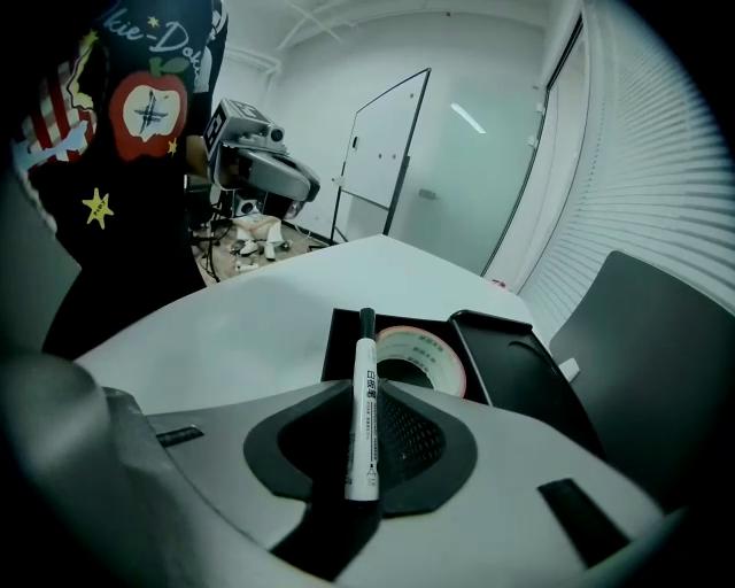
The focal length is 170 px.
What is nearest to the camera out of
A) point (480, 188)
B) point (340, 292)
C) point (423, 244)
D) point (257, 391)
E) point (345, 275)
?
point (257, 391)

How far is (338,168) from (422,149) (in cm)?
105.4

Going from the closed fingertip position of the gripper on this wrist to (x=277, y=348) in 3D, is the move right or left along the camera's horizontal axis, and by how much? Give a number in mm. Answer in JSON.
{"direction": "left", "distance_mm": 93}

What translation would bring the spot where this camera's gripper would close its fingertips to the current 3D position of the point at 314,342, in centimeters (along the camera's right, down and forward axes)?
(-5.6, 0.7, 8.9)

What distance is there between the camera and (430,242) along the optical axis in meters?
1.62

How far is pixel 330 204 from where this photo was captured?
84.77 inches

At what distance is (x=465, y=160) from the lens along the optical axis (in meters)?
1.15

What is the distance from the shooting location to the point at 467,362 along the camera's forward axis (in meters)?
0.14

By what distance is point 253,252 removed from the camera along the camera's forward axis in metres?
1.79

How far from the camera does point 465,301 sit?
36.9cm

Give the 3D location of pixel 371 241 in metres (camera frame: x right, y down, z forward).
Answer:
(0.014, -0.169, 0.570)

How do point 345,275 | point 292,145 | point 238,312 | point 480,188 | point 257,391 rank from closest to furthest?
point 257,391 → point 238,312 → point 345,275 → point 480,188 → point 292,145

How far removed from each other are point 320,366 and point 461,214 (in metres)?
1.66

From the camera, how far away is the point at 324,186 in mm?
2085

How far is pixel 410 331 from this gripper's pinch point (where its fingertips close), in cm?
8.0

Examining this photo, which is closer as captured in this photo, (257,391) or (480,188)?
(257,391)

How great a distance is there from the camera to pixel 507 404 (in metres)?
0.10

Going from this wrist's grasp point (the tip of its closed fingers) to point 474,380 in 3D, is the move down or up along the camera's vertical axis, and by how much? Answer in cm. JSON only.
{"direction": "down", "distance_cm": 2.1}

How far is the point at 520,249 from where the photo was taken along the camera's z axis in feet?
3.70

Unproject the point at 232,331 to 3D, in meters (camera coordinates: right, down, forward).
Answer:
(-0.162, 0.047, 0.176)

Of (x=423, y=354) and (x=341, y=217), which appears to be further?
(x=341, y=217)

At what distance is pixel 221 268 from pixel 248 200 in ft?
6.17

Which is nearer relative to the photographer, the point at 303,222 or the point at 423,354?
the point at 423,354

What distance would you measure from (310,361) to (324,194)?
246.2 centimetres

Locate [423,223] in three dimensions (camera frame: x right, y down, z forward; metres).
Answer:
(0.548, -0.674, 1.594)

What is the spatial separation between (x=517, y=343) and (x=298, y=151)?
123.17 inches

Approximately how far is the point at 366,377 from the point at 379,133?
1.48m
